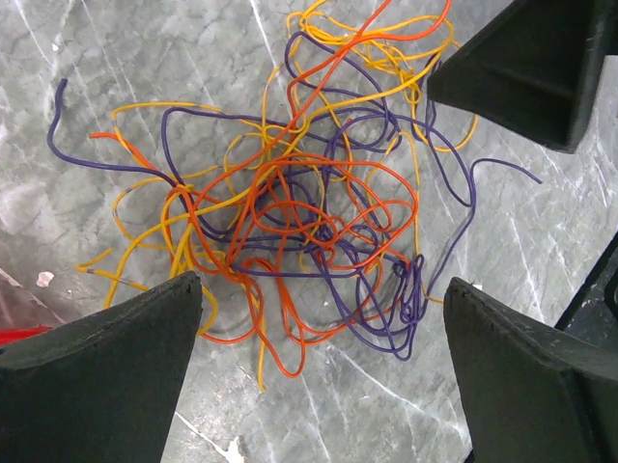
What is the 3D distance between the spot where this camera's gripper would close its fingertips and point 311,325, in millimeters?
91

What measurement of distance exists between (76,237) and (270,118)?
11.2 centimetres

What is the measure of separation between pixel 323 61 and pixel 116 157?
0.123 m

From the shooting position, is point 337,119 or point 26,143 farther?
point 337,119

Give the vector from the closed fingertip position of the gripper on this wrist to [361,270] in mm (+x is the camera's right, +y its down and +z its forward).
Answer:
(24, 3, 79)

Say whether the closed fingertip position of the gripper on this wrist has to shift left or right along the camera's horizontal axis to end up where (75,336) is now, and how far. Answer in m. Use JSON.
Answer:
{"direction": "left", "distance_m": 0.054}

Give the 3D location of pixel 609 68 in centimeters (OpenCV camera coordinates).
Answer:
(24.7, -13.4, 32.2)

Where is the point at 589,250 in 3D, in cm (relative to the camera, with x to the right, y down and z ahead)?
(22.0, 1.5, 30.9)

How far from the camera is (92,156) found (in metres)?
0.201

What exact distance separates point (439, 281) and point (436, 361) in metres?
0.051

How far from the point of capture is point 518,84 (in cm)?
16.9

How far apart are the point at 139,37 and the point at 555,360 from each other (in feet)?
0.727

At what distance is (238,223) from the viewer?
0.216 m

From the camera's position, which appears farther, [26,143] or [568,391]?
[26,143]

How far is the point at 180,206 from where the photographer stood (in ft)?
0.700

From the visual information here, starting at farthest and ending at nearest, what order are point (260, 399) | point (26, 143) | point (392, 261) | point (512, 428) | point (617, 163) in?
point (617, 163) > point (392, 261) > point (260, 399) > point (26, 143) > point (512, 428)

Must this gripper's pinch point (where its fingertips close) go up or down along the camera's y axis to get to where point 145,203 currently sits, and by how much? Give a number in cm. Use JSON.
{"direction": "up", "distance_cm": 3.2}

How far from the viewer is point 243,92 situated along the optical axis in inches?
8.87

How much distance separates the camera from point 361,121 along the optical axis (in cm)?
24.7

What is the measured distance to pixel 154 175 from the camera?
0.209m

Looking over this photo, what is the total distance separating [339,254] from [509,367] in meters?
0.156

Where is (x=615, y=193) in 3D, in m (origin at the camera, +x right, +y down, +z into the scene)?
(0.251, -0.031, 0.321)

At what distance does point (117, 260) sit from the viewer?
20.4 centimetres

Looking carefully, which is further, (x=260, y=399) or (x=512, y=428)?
(x=260, y=399)

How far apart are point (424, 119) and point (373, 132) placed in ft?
0.128

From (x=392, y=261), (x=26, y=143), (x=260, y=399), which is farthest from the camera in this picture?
(x=392, y=261)

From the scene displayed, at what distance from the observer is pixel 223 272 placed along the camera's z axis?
21.8cm
